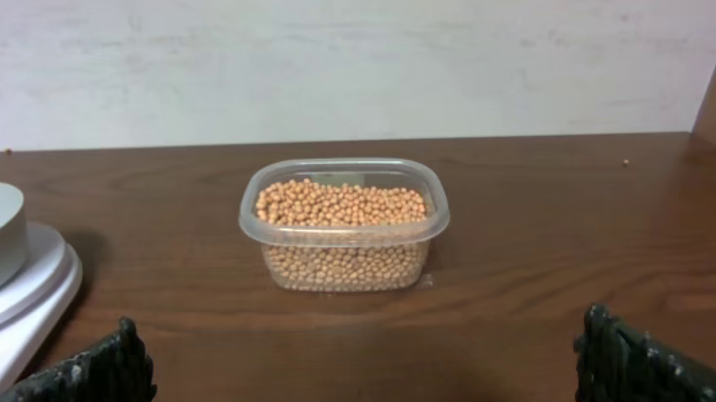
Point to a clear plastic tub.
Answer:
(342, 227)

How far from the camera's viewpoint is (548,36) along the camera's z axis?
22.26 inches

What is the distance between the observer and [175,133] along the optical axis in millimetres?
595

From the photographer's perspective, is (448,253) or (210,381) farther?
(448,253)

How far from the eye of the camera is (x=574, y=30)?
0.56 meters

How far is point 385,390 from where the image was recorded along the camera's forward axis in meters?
0.28

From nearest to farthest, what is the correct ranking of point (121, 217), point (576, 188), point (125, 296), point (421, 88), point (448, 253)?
point (125, 296) → point (448, 253) → point (121, 217) → point (576, 188) → point (421, 88)

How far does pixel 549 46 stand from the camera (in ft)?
1.88

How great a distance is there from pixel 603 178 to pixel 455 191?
7.28 inches

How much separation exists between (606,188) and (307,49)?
1.291 ft

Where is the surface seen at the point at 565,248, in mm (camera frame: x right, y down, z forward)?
(192, 44, 403)

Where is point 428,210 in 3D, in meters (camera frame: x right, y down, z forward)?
(0.056, 0.008, 0.346)

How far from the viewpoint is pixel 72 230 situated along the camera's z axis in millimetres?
428

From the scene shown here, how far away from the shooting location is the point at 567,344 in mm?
306

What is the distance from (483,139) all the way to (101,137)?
1.738 feet

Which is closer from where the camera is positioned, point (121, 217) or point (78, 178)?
point (121, 217)

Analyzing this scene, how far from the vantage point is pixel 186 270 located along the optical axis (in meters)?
0.38

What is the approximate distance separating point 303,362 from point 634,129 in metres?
0.60

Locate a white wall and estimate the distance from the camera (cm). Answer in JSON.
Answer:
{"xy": [333, 49], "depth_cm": 55.4}
